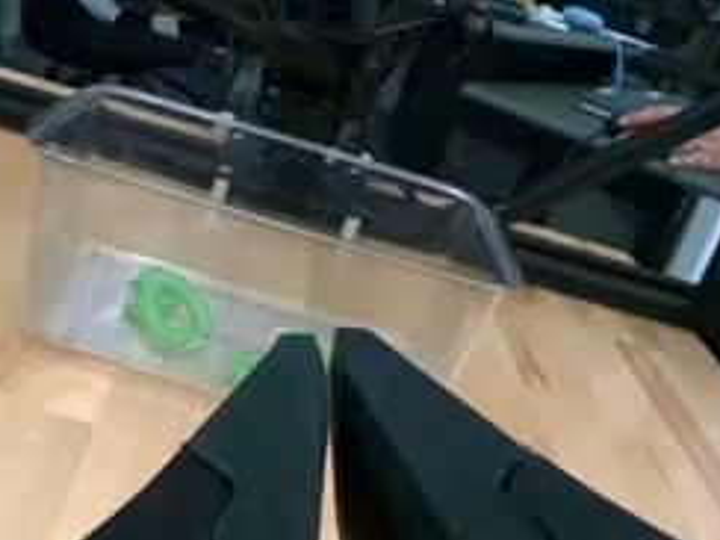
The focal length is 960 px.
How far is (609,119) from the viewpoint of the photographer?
1.292 m

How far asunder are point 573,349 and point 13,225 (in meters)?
0.390

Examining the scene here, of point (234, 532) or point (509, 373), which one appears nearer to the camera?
point (234, 532)

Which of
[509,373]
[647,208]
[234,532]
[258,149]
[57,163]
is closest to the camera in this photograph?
[234,532]

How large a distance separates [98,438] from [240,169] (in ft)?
0.656

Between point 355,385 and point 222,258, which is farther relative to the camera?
point 222,258

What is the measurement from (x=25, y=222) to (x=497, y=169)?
0.819 m

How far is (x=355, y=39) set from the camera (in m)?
0.551

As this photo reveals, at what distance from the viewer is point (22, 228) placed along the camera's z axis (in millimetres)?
571

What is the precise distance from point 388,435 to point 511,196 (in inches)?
27.68

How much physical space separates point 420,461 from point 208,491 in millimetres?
17

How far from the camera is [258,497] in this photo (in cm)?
6.6

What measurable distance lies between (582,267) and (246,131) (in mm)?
391

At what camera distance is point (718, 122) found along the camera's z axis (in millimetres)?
743

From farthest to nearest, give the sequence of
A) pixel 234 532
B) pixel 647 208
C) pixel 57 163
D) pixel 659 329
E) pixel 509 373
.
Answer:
1. pixel 647 208
2. pixel 659 329
3. pixel 509 373
4. pixel 57 163
5. pixel 234 532

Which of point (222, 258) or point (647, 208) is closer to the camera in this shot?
point (222, 258)

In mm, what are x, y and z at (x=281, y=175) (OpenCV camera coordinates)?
(-47, -55, 557)

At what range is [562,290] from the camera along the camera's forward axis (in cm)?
80.4

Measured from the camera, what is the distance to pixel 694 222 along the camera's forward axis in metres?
1.210

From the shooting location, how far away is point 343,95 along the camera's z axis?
59.4cm

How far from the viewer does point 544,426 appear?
0.569 m

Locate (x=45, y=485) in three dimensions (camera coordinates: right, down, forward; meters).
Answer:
(-0.123, 0.084, 0.367)

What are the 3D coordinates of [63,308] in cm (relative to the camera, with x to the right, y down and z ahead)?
(-14.3, 1.9, 44.8)
